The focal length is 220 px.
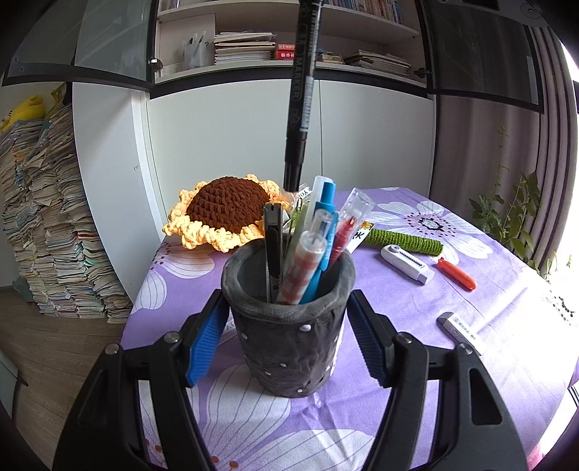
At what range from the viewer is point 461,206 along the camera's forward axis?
2.350 feet

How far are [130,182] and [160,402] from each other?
0.633m

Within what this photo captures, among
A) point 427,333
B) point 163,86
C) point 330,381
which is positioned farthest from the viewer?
point 163,86

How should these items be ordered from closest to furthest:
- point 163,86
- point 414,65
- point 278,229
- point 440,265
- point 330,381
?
1. point 278,229
2. point 330,381
3. point 440,265
4. point 163,86
5. point 414,65

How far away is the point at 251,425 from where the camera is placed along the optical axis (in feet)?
0.355

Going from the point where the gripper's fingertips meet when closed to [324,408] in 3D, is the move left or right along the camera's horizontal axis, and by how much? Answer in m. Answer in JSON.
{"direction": "right", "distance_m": 0.024}

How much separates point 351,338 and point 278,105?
607 mm

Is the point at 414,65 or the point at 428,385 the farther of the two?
the point at 414,65

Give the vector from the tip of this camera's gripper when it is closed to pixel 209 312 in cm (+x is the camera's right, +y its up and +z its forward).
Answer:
(-3.7, 0.0, -3.7)

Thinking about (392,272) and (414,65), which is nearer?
(392,272)

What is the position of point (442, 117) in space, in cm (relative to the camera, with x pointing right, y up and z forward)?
(66.0, 51.7, 69.6)

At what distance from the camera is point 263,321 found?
3.37 inches

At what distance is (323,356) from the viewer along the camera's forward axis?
109mm

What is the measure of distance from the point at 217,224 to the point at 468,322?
0.322m

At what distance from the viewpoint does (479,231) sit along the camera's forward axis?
0.316 metres

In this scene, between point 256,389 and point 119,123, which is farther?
point 119,123

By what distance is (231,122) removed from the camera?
1.799 ft

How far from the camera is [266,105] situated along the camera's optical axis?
0.549m

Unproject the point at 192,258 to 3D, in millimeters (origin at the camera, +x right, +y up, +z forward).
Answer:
(-140, -30, 293)

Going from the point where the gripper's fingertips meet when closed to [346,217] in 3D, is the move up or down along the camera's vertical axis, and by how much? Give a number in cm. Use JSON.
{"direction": "up", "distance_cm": 4.3}

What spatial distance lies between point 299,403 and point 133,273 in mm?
725

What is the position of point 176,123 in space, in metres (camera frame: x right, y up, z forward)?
(-0.322, 0.317, 0.504)

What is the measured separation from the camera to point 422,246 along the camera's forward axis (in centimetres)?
26.8

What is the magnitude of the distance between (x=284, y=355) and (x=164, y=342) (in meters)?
0.057

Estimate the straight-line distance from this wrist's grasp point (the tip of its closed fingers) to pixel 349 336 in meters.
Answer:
0.086

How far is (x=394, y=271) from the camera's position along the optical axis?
250 millimetres

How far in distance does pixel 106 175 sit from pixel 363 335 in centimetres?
69.7
